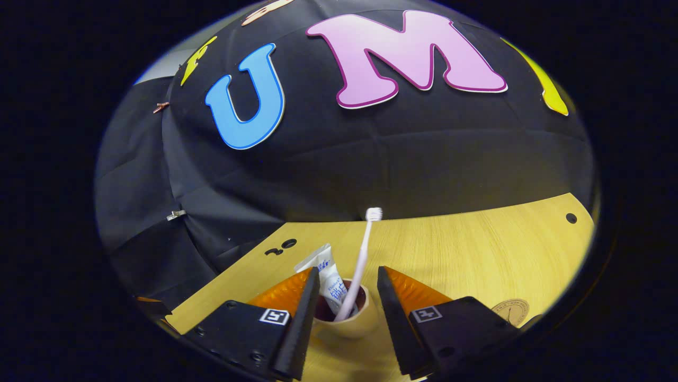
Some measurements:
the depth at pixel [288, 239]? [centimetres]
48.8cm.
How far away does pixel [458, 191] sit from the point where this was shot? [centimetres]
Close to 32.6cm.
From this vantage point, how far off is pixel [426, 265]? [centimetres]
Looks like 25.3cm.
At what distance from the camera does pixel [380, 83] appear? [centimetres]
It's about 24.3cm away.
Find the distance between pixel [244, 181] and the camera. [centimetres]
About 50.8cm.
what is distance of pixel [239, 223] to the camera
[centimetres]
60.3cm from the camera.
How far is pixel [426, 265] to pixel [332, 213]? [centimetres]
I get 31.8cm.
